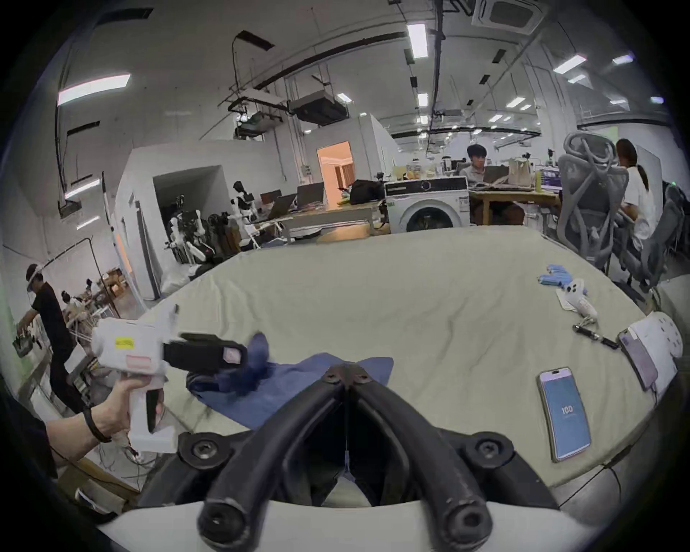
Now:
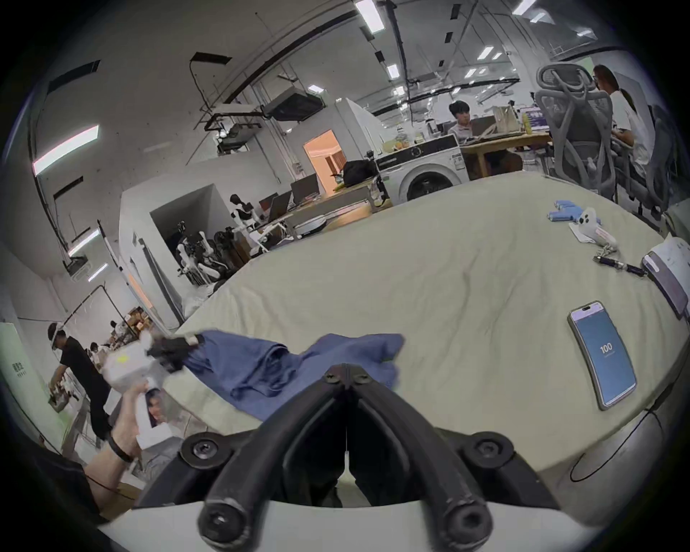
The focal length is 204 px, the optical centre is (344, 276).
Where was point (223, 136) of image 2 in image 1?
[244, 120]
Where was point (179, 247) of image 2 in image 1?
[172, 220]
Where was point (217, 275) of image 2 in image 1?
[203, 258]
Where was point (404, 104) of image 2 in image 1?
[424, 133]
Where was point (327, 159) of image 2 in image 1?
[336, 169]
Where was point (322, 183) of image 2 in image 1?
[327, 192]
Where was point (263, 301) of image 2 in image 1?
[248, 300]
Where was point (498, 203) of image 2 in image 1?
[494, 255]
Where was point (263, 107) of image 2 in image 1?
[289, 103]
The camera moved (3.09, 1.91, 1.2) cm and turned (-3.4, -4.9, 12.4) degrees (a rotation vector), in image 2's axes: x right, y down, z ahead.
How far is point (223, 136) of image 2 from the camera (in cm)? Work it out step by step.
Match in image 1: (244, 120)
Lens distortion: too large to triangulate
Estimated depth ≈ 416.5 cm
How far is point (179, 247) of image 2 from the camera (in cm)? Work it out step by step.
Match in image 1: (172, 220)
Lens distortion: too large to triangulate
Estimated depth ≈ 245.9 cm
